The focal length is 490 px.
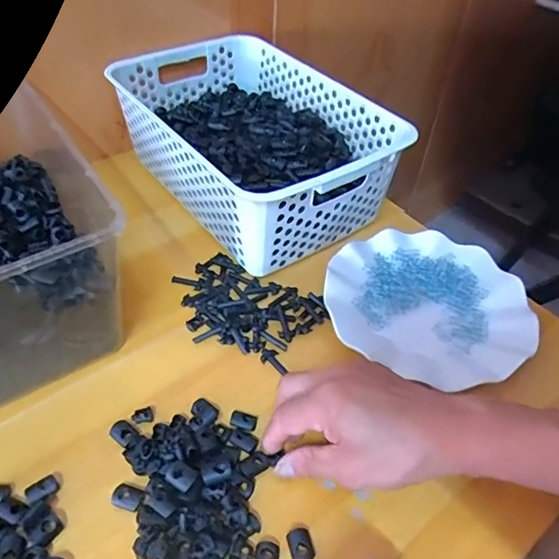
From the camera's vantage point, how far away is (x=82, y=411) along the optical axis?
38.7cm

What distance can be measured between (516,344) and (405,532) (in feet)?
0.606

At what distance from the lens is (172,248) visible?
20.34 inches

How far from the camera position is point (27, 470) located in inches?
13.89

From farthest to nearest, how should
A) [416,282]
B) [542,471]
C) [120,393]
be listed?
[416,282] > [120,393] > [542,471]

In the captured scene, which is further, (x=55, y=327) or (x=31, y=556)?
(x=55, y=327)

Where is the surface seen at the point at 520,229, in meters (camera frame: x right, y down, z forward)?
(0.644, -0.134, 1.320)

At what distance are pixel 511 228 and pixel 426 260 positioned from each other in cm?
96.5

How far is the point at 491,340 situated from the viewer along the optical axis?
0.436 meters

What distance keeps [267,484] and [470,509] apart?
0.471ft

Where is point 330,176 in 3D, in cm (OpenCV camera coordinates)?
(4.4, -8.8, 42.4)

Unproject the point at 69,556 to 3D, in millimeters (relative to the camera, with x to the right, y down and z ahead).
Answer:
(-135, 178, 317)

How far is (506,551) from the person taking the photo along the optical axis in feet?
1.086

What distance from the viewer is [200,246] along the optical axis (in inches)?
20.43

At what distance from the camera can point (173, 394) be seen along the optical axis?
40.1cm

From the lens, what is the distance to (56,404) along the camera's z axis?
39.0 centimetres

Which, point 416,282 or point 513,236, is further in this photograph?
point 513,236

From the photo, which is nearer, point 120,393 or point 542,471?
point 542,471

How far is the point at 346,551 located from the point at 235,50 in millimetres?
570

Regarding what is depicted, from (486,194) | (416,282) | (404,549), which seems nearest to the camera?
(404,549)

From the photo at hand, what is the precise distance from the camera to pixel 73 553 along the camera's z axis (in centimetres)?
31.9

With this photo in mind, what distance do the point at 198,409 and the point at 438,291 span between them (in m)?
0.251

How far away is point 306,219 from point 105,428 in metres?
0.244
